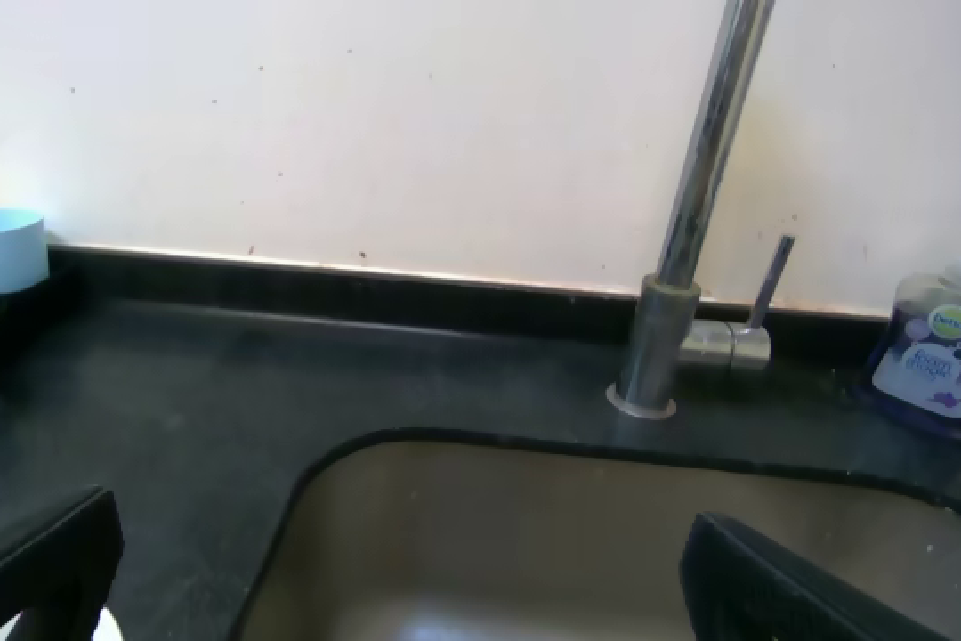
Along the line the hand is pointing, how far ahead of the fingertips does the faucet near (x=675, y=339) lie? The faucet near (x=675, y=339): 26.4 cm.
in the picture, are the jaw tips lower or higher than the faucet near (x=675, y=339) In the picture, the jaw tips appear lower than the faucet near (x=675, y=339).
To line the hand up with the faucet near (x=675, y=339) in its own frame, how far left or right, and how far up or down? It's 17.4 cm right and 11.1 cm down.
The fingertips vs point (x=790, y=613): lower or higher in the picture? In the picture, the fingertips appear higher than point (x=790, y=613).
